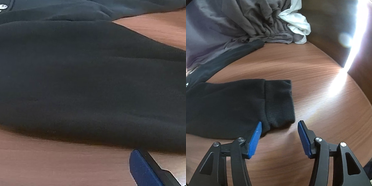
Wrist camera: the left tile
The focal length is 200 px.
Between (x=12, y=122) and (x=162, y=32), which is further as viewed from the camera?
(x=162, y=32)

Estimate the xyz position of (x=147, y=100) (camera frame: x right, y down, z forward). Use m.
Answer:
(0.055, 0.007, 0.189)

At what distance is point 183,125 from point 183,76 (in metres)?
0.065

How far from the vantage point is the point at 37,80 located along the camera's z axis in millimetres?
188

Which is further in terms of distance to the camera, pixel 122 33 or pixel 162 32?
pixel 162 32

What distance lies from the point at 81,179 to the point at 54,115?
0.061 meters

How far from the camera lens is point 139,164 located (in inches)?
4.13

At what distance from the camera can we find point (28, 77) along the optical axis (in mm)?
189

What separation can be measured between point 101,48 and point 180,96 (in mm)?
108

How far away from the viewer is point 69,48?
0.737 feet

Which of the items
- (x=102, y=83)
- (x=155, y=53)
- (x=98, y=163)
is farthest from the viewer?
(x=155, y=53)

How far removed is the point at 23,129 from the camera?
170mm

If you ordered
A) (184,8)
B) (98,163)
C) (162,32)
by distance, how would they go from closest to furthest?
(98,163) < (162,32) < (184,8)

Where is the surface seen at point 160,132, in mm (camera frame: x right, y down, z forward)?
(62, 35, 167)

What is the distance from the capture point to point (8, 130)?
0.573 ft

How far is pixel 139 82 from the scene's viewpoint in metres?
0.204

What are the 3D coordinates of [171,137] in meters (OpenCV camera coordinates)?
(0.074, 0.039, 0.167)

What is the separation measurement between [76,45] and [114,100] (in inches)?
3.50

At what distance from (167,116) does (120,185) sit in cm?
7.9

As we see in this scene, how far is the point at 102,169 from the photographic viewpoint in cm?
16.2

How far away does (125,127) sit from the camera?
0.545 feet

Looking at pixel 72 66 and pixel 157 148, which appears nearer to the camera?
pixel 157 148

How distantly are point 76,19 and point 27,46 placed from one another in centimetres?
9.8
